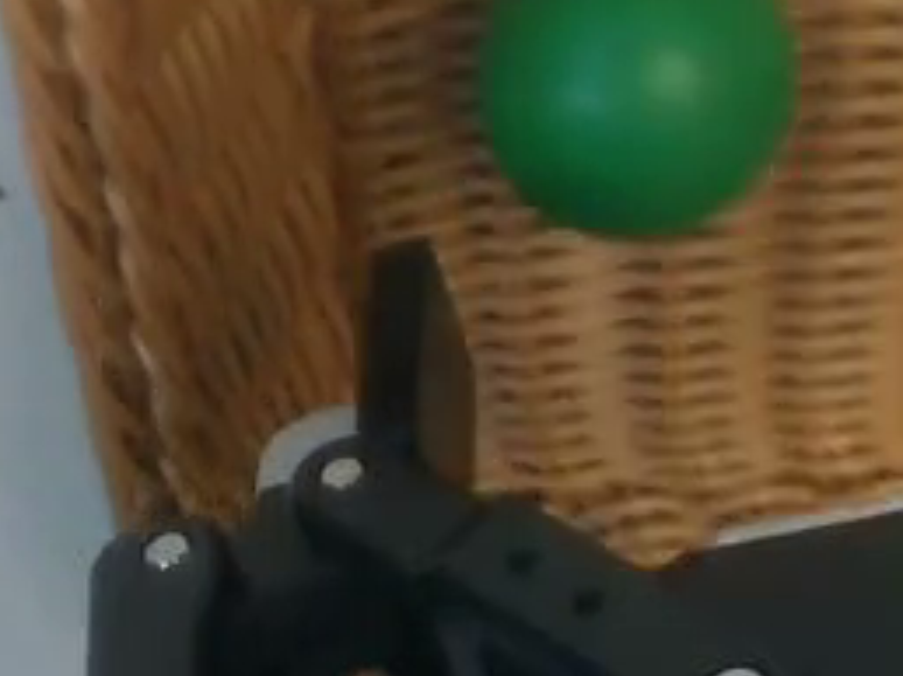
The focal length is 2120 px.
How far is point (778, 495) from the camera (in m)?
0.365
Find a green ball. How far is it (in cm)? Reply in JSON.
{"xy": [638, 57], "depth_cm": 26.6}
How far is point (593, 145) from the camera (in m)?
0.271
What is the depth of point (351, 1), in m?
0.305
